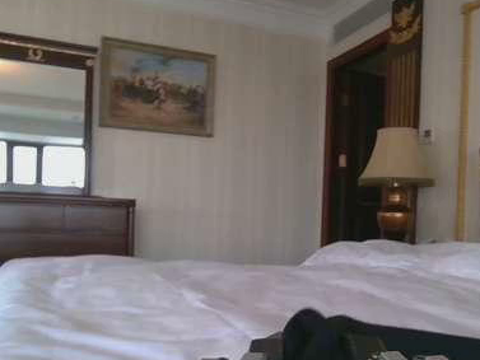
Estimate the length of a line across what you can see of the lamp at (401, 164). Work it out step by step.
True size ≈ 59.5 cm
Endpoints: (379, 228), (415, 128)
Apparent size = √((415 - 379)² + (228 - 128)²) = 106 px
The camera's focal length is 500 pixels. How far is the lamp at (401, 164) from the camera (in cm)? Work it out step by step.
Depth = focal length × true size / apparent size = 500 × 59.5 / 106 = 280.7 cm
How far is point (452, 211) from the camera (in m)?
2.803
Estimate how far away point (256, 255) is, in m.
3.924
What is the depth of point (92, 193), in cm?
338.6
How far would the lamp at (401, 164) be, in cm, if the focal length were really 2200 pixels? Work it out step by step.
Depth = focal length × true size / apparent size = 2200 × 59.5 / 106 = 1234.9 cm
